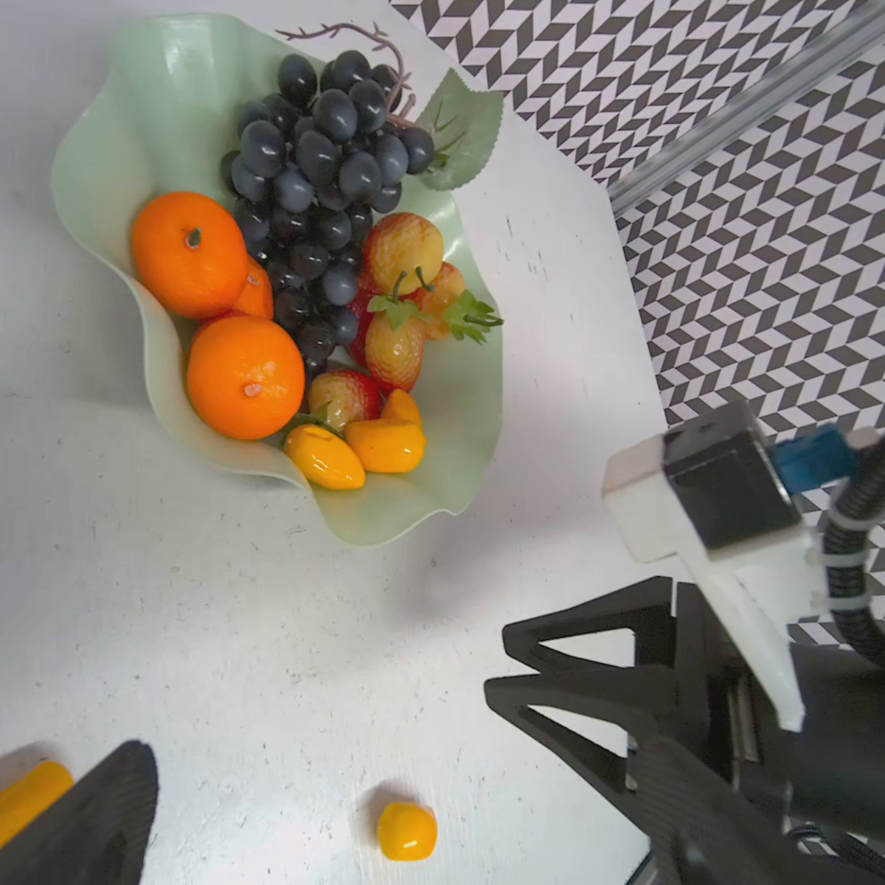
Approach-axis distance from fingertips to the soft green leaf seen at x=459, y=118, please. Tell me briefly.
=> 232 mm or so.
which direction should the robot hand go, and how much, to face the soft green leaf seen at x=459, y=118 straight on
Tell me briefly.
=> Roughly 44 mm right and 123 mm up.
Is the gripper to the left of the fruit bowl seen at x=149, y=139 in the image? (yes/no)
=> No.
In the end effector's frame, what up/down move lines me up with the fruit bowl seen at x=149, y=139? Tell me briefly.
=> The gripper should go 108 mm up.
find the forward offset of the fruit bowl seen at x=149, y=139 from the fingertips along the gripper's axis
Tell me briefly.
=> The fruit bowl seen at x=149, y=139 is 163 mm ahead.
